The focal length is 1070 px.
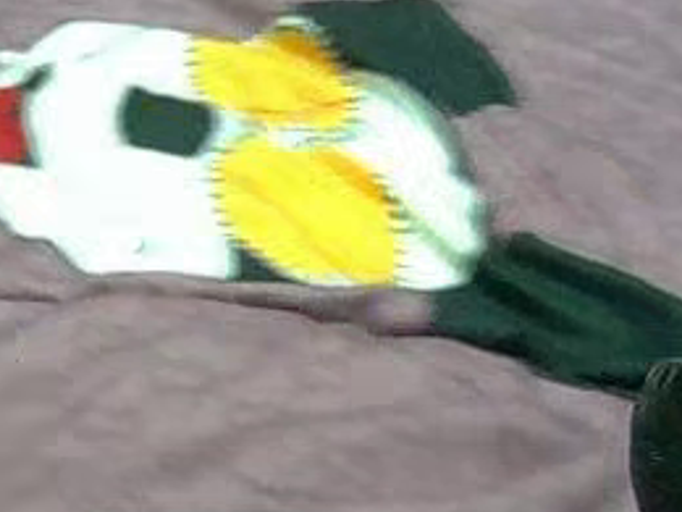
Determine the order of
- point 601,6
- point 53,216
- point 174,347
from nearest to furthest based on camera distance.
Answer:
point 174,347
point 53,216
point 601,6

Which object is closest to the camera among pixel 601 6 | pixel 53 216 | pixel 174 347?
pixel 174 347

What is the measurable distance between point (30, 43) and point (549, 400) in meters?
0.250

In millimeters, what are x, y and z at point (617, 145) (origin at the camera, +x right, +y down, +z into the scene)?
(108, -43, 438)

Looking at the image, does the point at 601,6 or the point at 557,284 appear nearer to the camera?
the point at 557,284

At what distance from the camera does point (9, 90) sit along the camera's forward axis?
389 millimetres

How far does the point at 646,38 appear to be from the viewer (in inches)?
20.37

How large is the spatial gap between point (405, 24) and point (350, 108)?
0.081m

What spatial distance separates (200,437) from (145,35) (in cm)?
23.2

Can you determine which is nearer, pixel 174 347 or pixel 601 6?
pixel 174 347

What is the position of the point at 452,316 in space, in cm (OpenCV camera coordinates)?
(3.2, 1.8, 32.4)

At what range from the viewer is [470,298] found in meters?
0.344

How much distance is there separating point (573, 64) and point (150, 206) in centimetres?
22.3

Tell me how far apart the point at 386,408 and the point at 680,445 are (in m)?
0.176

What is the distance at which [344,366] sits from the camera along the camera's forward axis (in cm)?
28.4

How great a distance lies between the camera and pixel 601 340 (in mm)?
335

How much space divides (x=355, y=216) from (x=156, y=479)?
15.5cm

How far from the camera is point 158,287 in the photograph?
12.15 inches

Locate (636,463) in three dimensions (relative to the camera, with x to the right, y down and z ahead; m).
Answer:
(0.028, 0.020, 0.106)

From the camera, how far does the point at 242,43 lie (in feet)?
1.452

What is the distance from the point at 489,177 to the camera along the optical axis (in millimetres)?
399

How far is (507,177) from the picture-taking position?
1.316 feet
